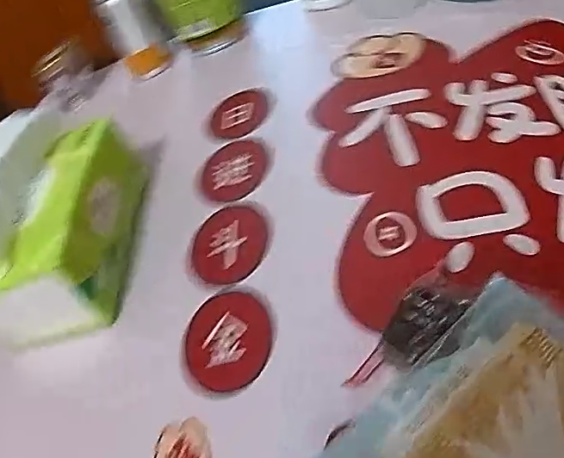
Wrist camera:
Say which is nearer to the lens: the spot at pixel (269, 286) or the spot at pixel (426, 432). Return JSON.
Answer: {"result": "spot at pixel (426, 432)"}
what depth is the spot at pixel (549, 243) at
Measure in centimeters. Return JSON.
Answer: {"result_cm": 25.8}
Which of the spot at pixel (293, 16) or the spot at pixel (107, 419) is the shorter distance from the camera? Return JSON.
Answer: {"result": "spot at pixel (107, 419)"}
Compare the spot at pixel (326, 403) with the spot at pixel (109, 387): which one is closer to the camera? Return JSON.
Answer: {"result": "spot at pixel (326, 403)"}
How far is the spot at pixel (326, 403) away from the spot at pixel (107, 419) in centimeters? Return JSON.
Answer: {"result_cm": 13.3}
